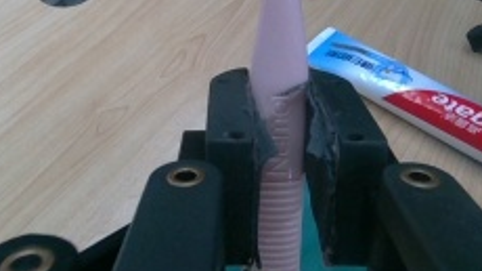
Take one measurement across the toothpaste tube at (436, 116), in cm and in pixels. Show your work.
Physical size ≈ 3.6 cm
Edges: (428, 132), (450, 89)
Size in the image = √((450 − 428)² + (132 − 89)²) = 48 px
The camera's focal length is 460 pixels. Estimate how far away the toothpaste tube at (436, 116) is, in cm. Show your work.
Distance from the camera = focal length × physical size / size in the image = 460 × 3.6 / 48 = 34.5 cm
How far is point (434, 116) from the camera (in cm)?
33.3
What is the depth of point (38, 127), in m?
0.32
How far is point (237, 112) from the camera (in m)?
0.09
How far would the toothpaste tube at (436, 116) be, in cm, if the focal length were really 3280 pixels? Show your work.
Distance from the camera = focal length × physical size / size in the image = 3280 × 3.6 / 48 = 246.0 cm
